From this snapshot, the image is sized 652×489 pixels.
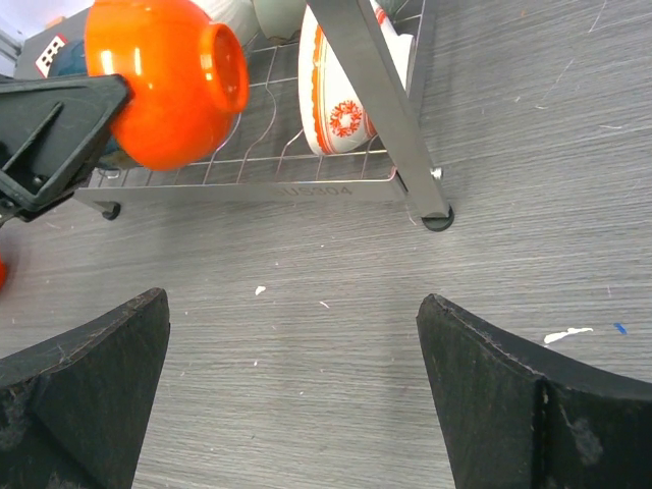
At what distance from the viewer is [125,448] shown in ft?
0.359

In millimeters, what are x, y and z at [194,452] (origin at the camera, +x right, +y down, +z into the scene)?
(-110, 174, 357)

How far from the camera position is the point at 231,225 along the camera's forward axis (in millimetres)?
423

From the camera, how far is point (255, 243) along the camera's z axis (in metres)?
0.403

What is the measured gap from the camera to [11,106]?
0.220 m

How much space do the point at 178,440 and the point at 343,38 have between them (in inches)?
13.47

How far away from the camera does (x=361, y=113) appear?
0.277 m

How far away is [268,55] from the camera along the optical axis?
1.575 feet

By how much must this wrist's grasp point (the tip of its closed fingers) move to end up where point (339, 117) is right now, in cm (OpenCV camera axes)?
(1.9, -9.8, 12.5)

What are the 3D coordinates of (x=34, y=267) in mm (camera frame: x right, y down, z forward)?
(-376, 29, 542)

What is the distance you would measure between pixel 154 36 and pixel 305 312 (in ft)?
0.733

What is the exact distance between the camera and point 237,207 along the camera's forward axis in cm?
42.7

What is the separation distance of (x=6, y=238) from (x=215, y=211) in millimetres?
376

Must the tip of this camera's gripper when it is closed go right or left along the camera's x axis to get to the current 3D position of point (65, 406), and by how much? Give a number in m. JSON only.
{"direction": "left", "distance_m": 0.038}

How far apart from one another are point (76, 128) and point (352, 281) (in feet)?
0.712

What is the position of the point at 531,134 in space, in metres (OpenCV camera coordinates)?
(0.149, -0.080, 0.330)

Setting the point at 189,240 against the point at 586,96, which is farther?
the point at 189,240

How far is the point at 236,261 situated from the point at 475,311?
0.213 metres

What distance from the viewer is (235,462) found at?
0.340 metres

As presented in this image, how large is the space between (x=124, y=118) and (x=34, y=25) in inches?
30.88

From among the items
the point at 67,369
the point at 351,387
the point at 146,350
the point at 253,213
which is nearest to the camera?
the point at 67,369

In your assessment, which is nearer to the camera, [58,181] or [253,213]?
[58,181]

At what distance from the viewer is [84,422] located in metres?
0.088

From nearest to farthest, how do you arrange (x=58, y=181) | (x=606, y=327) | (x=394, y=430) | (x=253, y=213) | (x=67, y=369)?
(x=67, y=369), (x=58, y=181), (x=606, y=327), (x=394, y=430), (x=253, y=213)

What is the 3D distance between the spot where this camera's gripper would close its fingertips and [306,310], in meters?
0.213

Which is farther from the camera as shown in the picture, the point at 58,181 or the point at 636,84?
the point at 636,84

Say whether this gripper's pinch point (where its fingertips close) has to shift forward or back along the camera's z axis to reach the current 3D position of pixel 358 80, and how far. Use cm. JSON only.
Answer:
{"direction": "forward", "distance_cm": 5.2}
